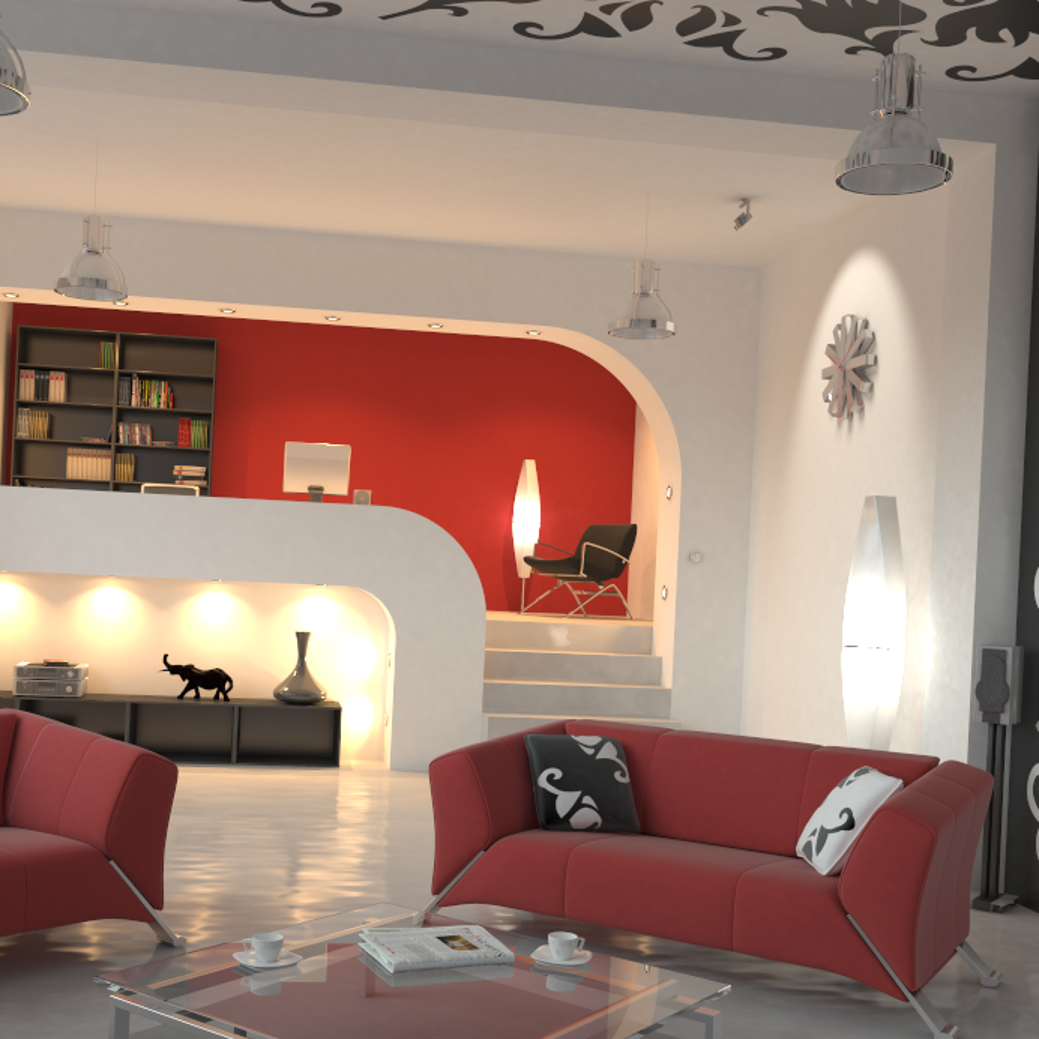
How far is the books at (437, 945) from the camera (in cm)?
356.2
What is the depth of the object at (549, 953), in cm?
354.0
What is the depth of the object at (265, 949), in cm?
339.8
